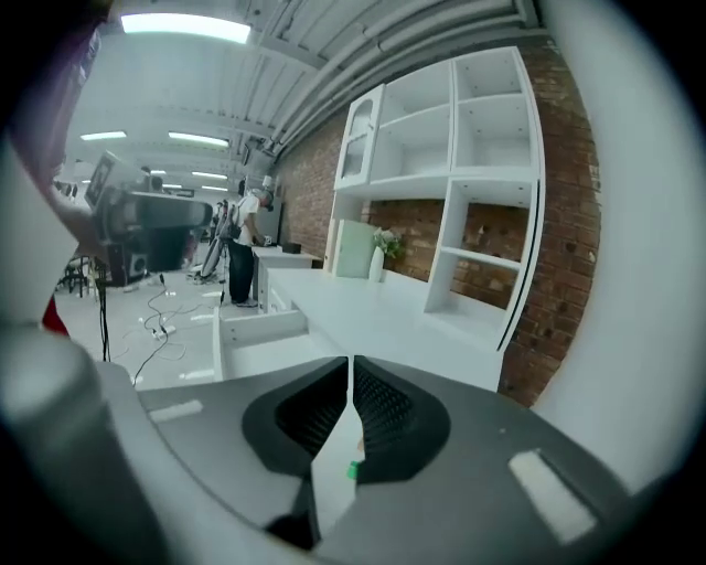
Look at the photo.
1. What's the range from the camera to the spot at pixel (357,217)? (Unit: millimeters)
About 1126 mm
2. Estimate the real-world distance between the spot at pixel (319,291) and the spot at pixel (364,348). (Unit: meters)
About 0.368 m
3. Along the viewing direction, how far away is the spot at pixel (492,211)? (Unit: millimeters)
About 592 mm
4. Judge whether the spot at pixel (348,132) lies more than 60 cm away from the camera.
Yes
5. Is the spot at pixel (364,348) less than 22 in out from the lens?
Yes
